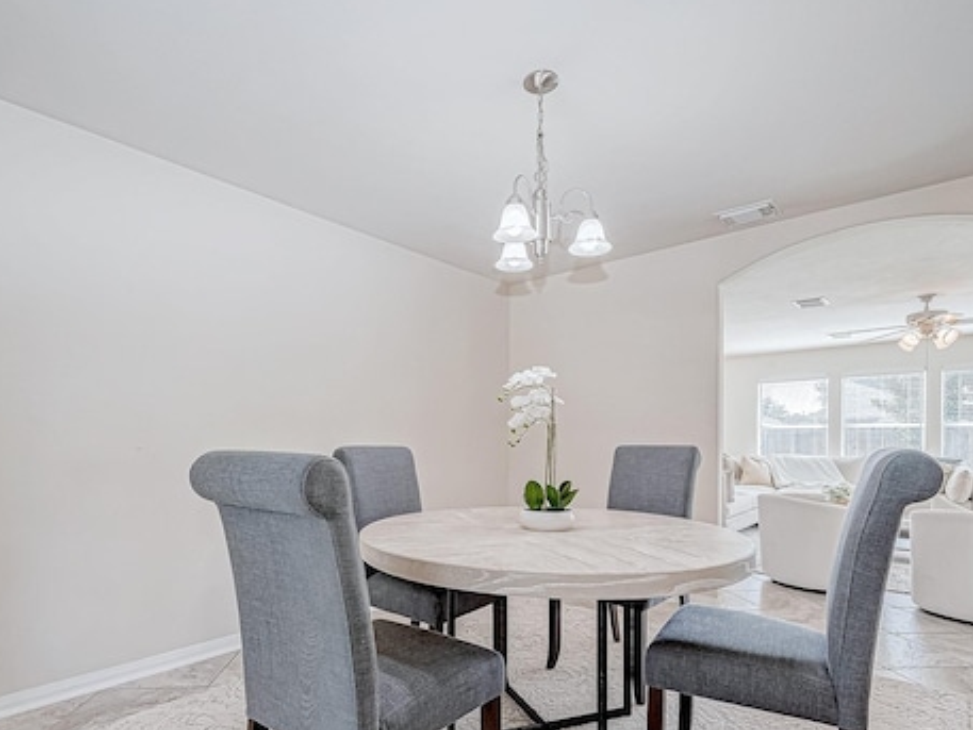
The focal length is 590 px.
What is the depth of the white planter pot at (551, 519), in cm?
198.7
